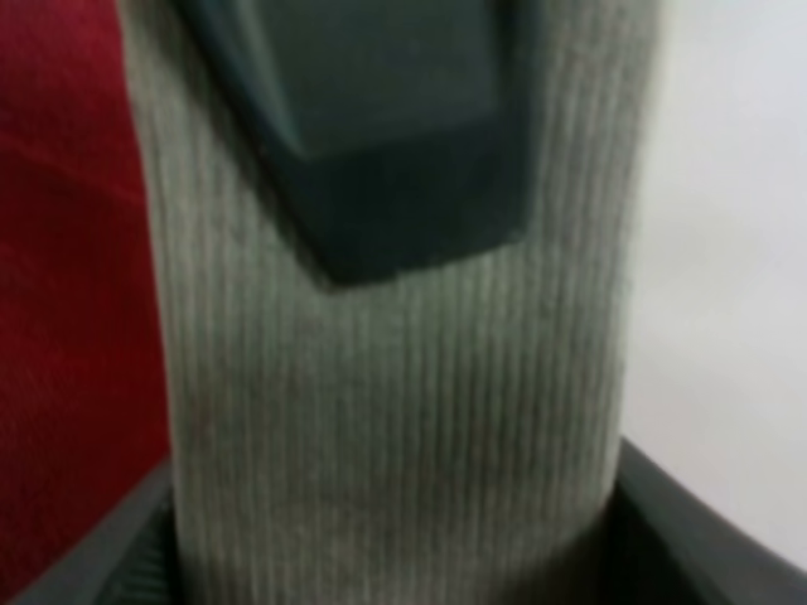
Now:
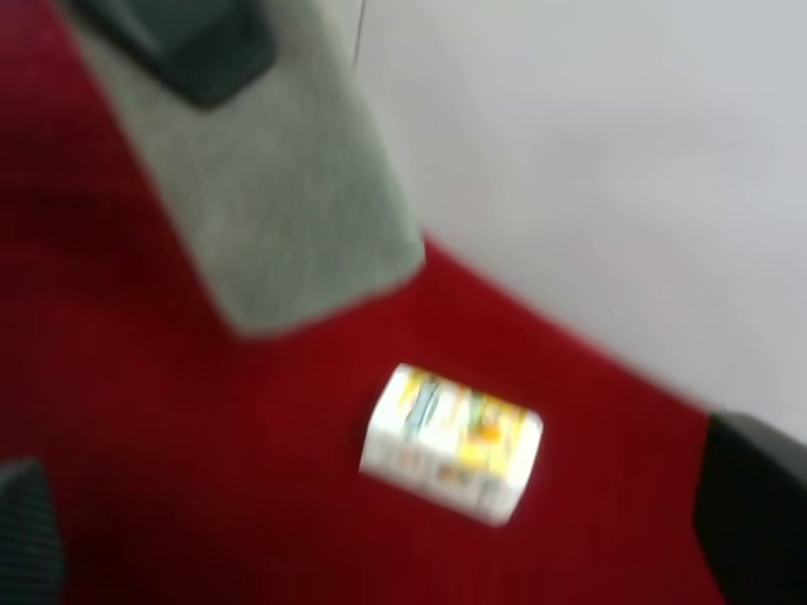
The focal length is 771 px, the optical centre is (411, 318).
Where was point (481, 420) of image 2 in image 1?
out of view
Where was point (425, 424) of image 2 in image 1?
out of view
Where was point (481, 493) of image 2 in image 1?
out of view
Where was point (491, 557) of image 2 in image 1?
out of view
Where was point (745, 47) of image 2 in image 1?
out of view
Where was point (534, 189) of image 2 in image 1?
[649, 365]
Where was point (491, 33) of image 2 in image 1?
[665, 174]
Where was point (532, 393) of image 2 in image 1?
out of view
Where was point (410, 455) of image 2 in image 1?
out of view
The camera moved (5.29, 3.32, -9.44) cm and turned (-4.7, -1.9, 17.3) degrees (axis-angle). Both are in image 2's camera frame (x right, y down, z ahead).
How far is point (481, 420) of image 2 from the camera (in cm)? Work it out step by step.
Same point in image 1: out of view, so can't triangulate
Depth by eye ≈ 40.9 cm
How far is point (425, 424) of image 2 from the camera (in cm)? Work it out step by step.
Same point in image 1: out of view, so can't triangulate
Depth by eye ≈ 39.9 cm
